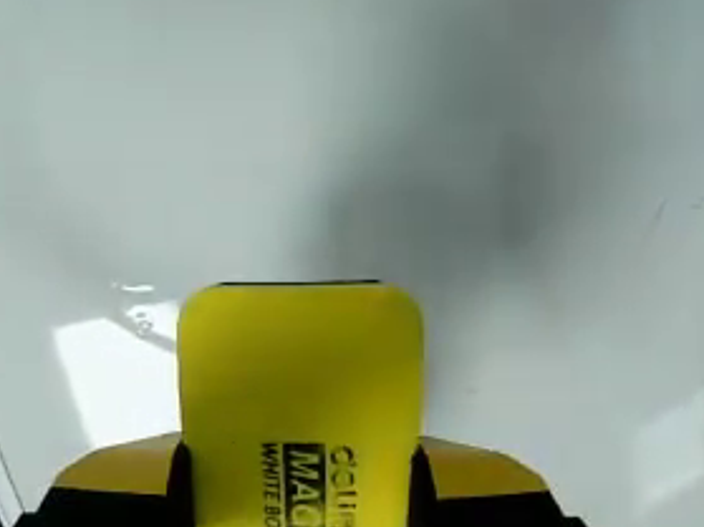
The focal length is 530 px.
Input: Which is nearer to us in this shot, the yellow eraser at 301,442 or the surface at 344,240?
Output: It's the yellow eraser at 301,442.
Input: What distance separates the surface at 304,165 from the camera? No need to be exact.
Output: About 8 in from the camera.
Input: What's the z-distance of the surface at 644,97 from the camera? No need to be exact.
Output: It's 9 in away.
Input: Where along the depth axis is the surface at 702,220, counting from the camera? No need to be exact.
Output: 9 in.
